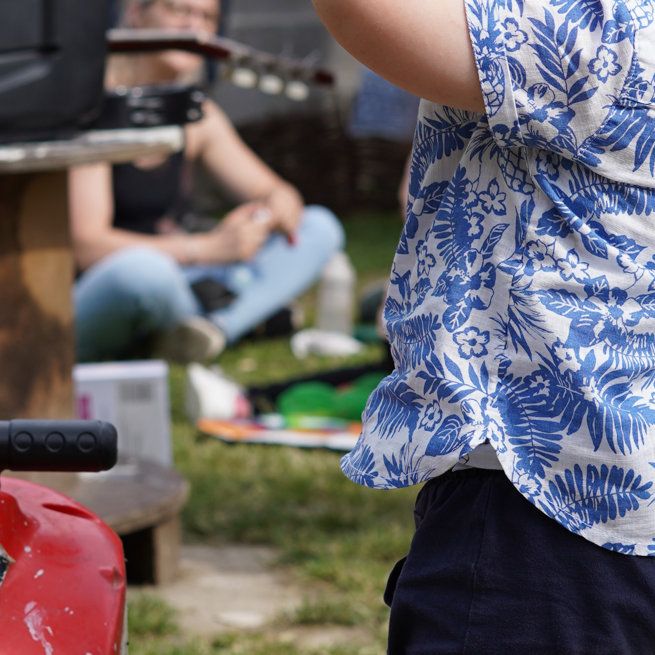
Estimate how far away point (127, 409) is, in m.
4.352
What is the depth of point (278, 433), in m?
5.145
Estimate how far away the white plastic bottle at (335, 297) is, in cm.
657.8
